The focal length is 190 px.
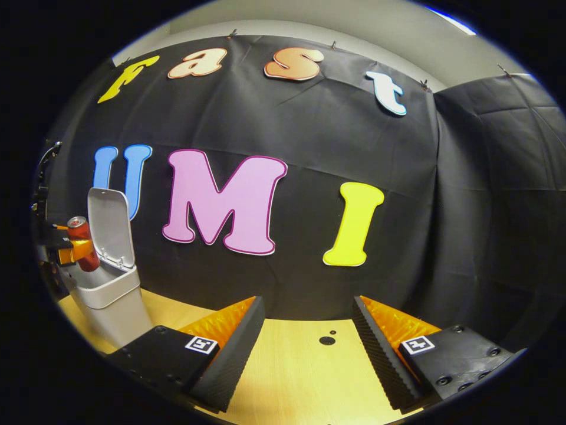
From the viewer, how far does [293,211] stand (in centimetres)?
55.4

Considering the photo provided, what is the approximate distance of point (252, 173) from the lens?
517 millimetres

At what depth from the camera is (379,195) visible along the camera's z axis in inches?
22.94

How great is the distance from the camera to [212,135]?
1.622ft

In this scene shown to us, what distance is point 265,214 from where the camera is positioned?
1.775ft

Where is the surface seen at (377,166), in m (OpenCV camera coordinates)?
(0.318, -0.181, 0.571)

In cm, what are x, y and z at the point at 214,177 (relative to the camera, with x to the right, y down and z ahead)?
(-19.8, -11.1, 50.8)

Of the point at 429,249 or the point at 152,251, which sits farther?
the point at 429,249

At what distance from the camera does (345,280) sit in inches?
24.29

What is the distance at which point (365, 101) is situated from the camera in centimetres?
54.0

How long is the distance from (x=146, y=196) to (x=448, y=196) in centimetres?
115.7

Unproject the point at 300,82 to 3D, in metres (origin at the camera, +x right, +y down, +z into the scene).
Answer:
(0.046, -0.517, 0.514)

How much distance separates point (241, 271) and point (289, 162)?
413mm

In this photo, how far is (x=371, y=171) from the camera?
570 millimetres

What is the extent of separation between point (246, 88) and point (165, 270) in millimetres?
755

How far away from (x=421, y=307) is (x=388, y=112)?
3.184 feet

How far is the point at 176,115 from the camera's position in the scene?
0.472m

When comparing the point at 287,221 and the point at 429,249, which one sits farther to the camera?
the point at 429,249

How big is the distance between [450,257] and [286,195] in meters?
0.730

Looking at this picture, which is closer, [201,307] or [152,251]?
[152,251]

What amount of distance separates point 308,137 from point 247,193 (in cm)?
26.4
